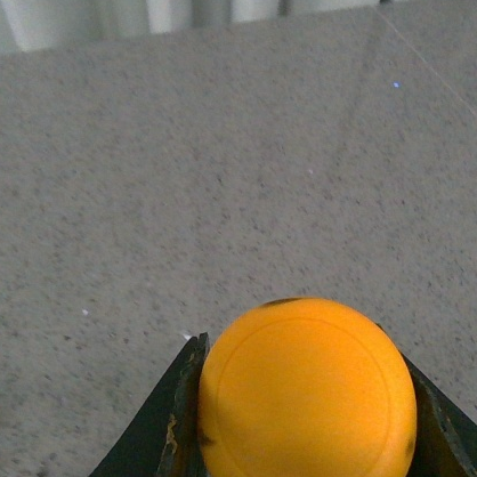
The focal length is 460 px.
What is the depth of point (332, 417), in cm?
7.3
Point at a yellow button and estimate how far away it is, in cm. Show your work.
Position in the image: (309, 411)
Endpoints: (199, 407), (414, 407)
Size in the image = 414 - 199 = 215 px
Actual size ≈ 3.6 cm
Distance from the camera = focal length × actual size / size in the image = 460 × 3.6 / 215 = 7.7 cm
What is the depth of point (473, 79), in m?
0.406
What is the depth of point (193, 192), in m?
0.305
